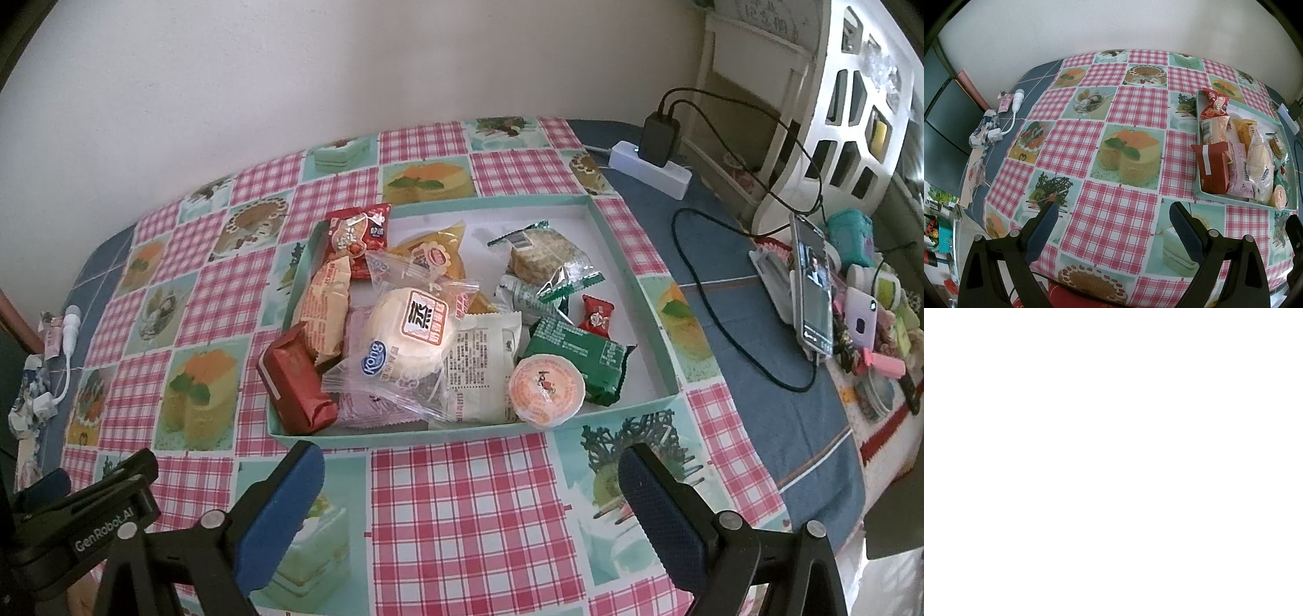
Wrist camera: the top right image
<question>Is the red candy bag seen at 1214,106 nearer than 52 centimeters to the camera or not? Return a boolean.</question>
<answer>true</answer>
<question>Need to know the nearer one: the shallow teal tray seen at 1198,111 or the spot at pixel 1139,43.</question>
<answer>the shallow teal tray seen at 1198,111</answer>
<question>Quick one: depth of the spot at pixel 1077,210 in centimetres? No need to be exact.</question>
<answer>approximately 22 centimeters</answer>
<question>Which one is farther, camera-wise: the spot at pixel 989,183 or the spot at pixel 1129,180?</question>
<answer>the spot at pixel 989,183</answer>
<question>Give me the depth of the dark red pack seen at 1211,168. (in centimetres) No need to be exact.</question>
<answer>approximately 17 centimeters</answer>
